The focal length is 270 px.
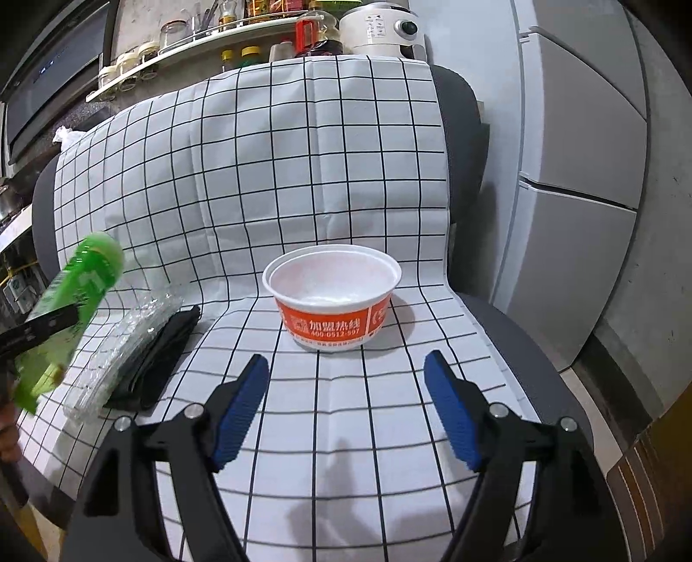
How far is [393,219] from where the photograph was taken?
1.127ft

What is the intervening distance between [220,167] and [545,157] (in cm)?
46.3

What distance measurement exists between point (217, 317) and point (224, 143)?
9.31 inches

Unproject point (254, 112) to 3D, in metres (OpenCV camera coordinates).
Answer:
(-0.118, -0.234, 0.275)

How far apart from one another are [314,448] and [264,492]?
0.181ft

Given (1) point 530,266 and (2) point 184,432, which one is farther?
(1) point 530,266

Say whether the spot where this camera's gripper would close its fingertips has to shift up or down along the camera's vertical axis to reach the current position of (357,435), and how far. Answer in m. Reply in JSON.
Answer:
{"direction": "down", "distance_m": 0.078}

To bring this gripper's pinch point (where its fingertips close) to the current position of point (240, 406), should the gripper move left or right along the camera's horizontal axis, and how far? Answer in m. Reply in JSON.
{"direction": "left", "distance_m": 0.037}

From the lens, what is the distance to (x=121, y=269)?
0.700 ft

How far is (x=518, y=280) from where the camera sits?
39.8 centimetres

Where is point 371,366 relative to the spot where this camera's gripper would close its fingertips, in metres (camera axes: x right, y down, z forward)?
(0.025, 0.037, 0.128)

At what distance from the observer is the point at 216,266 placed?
1.184 feet

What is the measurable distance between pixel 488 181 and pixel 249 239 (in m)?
0.440

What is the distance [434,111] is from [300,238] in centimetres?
26.1

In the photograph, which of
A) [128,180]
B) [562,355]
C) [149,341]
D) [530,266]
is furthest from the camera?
[562,355]

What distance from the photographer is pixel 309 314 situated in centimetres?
24.0

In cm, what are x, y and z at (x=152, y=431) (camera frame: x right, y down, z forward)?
(-6.3, 4.6, 6.2)

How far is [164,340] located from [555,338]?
81.3 cm

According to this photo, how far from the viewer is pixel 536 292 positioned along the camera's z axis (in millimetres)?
421

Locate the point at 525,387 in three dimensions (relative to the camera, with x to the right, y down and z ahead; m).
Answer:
(0.175, 0.092, 0.203)

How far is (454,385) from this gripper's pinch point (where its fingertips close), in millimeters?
58

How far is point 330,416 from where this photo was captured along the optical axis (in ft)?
0.683

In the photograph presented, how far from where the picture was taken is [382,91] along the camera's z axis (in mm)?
284

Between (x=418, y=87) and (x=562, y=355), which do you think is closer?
(x=418, y=87)

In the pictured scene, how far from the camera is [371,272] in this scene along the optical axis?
30.9 cm

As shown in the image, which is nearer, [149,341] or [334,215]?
[149,341]

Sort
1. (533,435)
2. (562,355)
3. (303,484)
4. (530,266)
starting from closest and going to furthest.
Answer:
1. (533,435)
2. (303,484)
3. (530,266)
4. (562,355)
